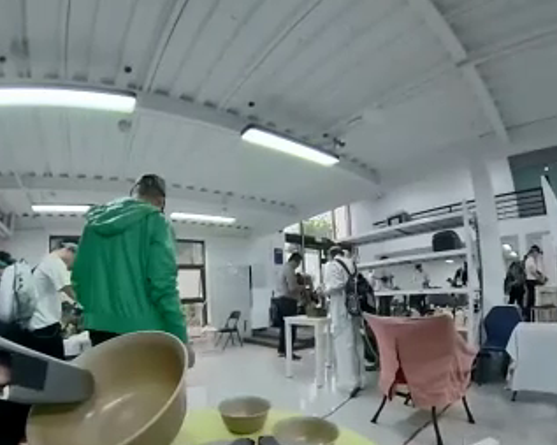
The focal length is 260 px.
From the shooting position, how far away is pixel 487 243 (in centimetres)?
288.6

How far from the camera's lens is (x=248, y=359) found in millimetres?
3872

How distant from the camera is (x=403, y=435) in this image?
1.344 metres

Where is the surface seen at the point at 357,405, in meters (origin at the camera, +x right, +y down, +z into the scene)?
(0.735, 1.537, 1.903)

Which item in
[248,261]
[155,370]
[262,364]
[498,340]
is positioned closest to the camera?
[155,370]

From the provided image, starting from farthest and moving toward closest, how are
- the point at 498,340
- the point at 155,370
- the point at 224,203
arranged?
the point at 224,203
the point at 498,340
the point at 155,370

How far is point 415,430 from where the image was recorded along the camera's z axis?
1390 mm

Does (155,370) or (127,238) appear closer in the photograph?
(155,370)

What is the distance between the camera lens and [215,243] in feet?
17.596

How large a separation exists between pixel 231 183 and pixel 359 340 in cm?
314.9

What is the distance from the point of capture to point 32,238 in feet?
11.991

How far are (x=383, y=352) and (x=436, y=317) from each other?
481mm

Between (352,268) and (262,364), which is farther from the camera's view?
(262,364)

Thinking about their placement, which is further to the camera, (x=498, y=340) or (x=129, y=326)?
(x=498, y=340)

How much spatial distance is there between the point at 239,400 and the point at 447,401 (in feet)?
4.946

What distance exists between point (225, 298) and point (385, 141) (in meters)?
3.873

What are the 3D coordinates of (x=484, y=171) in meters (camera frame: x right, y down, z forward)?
(2.589, -0.800, 3.106)

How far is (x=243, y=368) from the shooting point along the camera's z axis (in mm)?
3368

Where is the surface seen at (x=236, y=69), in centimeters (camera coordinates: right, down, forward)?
(-33.6, -133.7, 229.6)

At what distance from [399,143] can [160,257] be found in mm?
3425

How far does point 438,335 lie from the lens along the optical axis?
1330mm

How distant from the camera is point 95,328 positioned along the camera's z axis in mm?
944

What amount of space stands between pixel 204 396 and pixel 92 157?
10.676 ft
